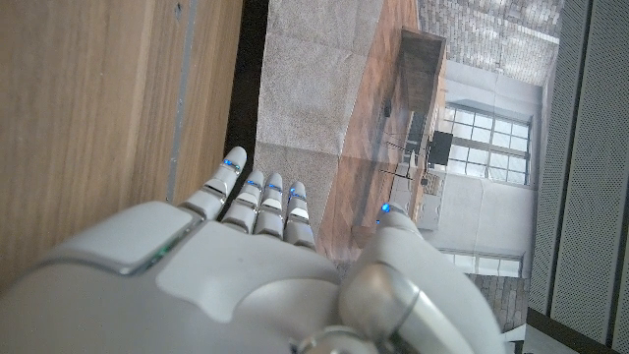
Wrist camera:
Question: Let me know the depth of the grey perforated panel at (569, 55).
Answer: 104.9 centimeters.

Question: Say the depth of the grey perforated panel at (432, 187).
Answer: 55.7 centimeters.

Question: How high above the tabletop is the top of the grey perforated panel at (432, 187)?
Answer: 53.0 centimeters.

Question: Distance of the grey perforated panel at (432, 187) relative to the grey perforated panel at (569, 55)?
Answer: 120.1 centimeters.

